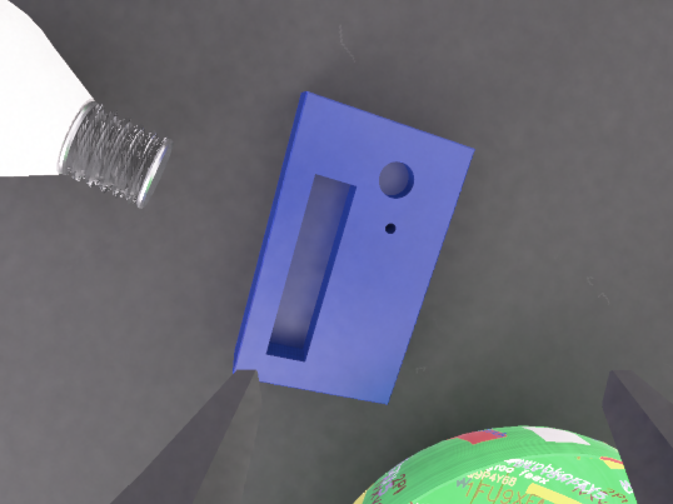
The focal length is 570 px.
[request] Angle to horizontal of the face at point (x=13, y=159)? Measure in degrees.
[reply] 48
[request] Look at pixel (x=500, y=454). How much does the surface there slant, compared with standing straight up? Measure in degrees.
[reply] 1
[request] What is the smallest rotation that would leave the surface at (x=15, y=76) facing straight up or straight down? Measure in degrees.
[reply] 42
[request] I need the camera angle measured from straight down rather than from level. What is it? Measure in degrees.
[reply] 16
